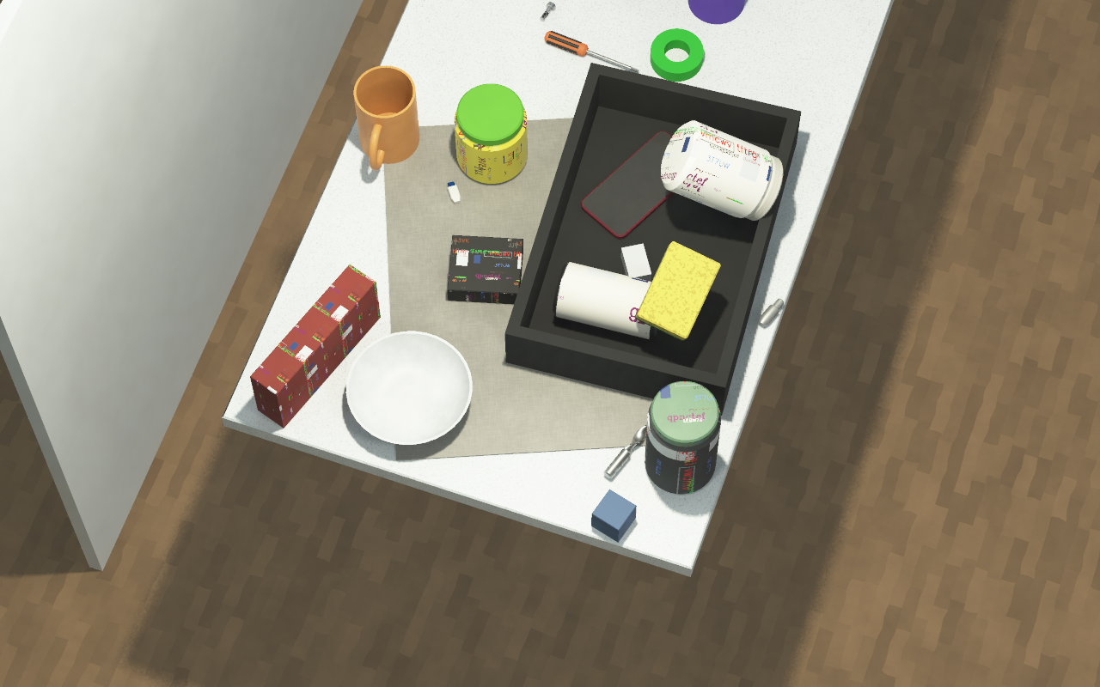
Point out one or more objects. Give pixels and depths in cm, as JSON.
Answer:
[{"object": "screwdriver", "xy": [577, 47], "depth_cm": 338.2}]

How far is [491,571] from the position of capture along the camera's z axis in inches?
149.65

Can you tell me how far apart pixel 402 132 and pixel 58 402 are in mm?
558

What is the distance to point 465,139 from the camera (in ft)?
10.631

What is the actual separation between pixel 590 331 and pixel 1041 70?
1.245 meters

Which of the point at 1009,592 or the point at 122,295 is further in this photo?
the point at 1009,592

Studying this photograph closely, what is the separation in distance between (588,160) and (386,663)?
2.714ft

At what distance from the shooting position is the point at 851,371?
3938 millimetres

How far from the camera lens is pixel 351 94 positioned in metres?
4.150

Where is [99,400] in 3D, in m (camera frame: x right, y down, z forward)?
(-0.586, 0.074, 3.557)

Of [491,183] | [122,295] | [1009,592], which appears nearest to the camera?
[491,183]

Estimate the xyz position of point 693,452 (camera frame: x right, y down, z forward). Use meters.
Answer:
(0.158, 0.120, 3.019)

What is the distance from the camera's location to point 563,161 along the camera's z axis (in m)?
3.238

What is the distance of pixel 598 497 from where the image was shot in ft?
10.262

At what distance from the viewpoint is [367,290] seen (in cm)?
314.6

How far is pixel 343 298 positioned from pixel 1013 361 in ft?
3.975

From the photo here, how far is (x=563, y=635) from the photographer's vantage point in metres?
3.758
